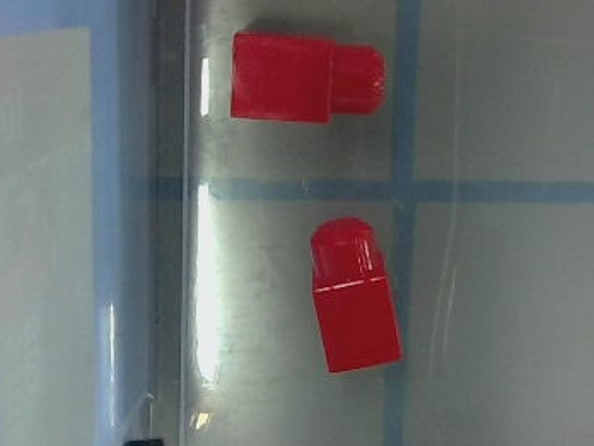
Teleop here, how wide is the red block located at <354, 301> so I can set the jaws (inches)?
around 1 inch
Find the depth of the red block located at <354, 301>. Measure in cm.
around 31 centimeters
